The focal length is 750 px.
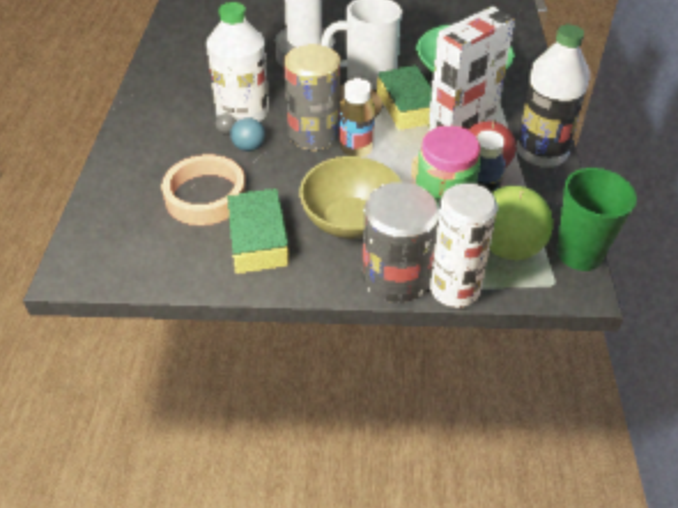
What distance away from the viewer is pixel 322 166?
863 mm

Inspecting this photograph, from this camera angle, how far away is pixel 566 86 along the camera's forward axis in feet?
2.73

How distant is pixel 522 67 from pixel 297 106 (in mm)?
380

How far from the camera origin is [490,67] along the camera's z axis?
0.87 m

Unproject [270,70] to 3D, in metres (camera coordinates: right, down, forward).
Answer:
(-0.100, -0.265, 1.062)

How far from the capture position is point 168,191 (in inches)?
34.01

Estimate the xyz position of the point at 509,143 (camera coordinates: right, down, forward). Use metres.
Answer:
(0.204, -0.132, 0.878)

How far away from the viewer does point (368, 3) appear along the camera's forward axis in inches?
39.51

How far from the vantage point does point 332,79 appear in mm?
870

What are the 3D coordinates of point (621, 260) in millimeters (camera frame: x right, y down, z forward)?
(628, 16, 1634)

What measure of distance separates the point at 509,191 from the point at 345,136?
0.23 m

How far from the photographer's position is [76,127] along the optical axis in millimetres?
2252

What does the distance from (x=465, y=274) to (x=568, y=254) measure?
14.4cm

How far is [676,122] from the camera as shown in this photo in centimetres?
133.0

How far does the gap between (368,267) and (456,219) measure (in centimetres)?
12.1

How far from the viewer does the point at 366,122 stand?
89.8 centimetres
